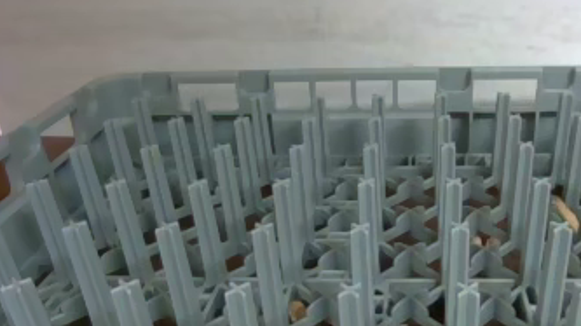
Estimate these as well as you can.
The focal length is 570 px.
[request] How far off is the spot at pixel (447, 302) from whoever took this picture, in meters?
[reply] 0.331 m
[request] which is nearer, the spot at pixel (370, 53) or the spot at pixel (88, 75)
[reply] the spot at pixel (370, 53)
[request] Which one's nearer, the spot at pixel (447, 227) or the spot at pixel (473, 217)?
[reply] the spot at pixel (447, 227)
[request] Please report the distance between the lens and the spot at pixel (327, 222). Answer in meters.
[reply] 0.465 m
